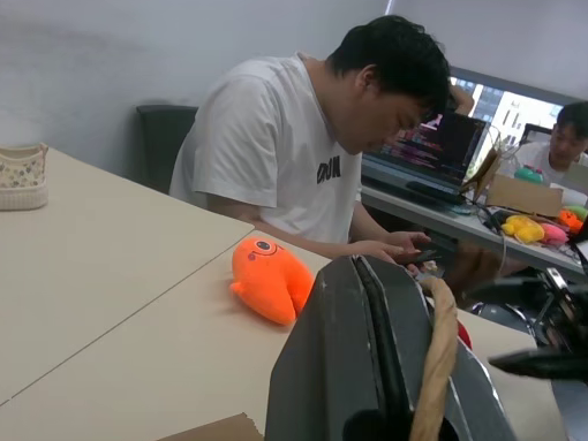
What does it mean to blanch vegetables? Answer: Boil them briefly, then cool them in ice water.
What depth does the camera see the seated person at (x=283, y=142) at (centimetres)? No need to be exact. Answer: 85 centimeters or so.
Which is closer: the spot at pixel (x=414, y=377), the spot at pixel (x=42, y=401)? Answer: It looks like the spot at pixel (x=414, y=377) is nearer.
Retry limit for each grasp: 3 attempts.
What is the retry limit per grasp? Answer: 3 attempts.
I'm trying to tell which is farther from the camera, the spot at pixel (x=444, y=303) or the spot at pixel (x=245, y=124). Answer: The spot at pixel (x=245, y=124) lies farther out.
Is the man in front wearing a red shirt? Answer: No, it's white.
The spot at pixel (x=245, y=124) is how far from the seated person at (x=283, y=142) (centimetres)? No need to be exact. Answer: Just about 9 centimeters.
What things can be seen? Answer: Two people, tables, a chair, a monitor, soft toys, cardboard, a dark bag-like object and a patterned shoe.
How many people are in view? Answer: There are two people in view.
